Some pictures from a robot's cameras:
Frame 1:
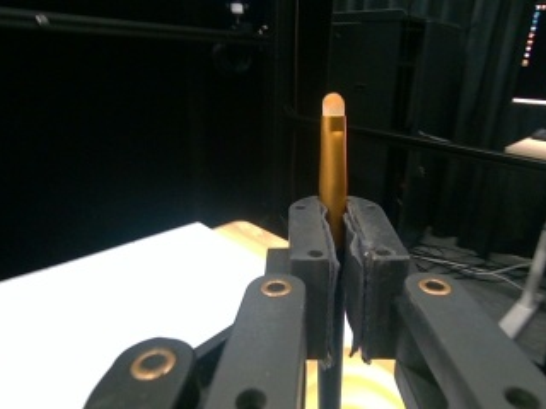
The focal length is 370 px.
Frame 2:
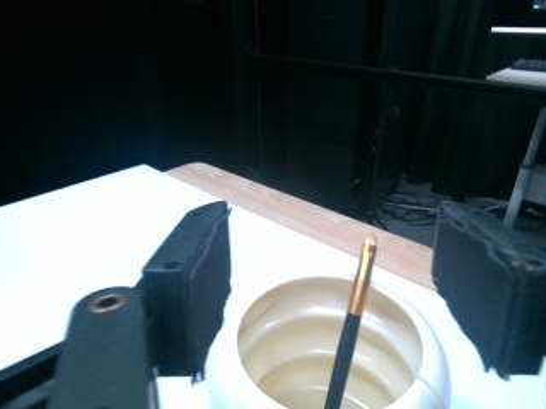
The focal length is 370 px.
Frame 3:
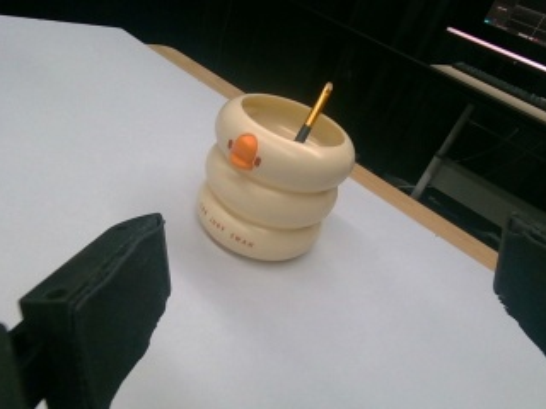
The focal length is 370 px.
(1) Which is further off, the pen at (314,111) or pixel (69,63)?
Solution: Pixel (69,63).
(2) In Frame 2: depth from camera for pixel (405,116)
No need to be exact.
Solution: ~6 feet.
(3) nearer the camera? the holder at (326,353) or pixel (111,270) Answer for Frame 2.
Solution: The holder at (326,353).
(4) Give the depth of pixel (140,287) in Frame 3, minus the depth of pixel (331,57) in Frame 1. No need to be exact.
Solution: -5 feet.
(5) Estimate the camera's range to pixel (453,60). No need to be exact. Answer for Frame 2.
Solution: ~6 feet.
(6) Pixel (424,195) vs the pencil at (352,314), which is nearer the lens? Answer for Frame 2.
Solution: The pencil at (352,314).
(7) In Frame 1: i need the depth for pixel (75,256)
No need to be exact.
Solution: ~4 feet.
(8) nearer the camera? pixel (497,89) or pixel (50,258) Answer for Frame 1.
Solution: Pixel (50,258).
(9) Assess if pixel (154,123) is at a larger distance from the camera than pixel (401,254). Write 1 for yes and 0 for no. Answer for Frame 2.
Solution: 1
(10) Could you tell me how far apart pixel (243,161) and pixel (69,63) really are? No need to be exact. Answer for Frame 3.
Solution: ~1 foot.
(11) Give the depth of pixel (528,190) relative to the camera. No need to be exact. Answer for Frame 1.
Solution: ~6 feet.
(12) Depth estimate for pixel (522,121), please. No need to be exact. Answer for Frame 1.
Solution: ~6 feet.
